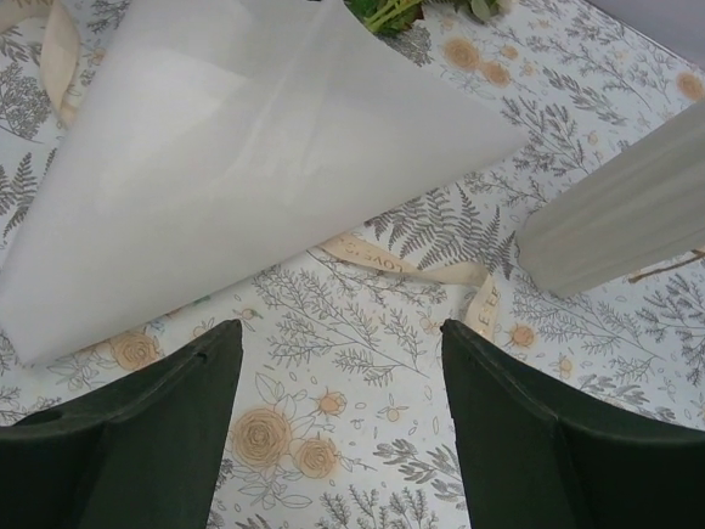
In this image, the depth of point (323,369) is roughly 36 cm.
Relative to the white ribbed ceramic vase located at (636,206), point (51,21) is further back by 7 cm.
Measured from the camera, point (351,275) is 38 cm away.
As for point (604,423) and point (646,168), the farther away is point (646,168).
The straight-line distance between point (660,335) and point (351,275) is 29 cm.
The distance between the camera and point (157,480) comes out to 8 cm.
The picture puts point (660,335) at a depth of 44 cm.
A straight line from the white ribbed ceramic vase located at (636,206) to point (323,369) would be 24 cm long.
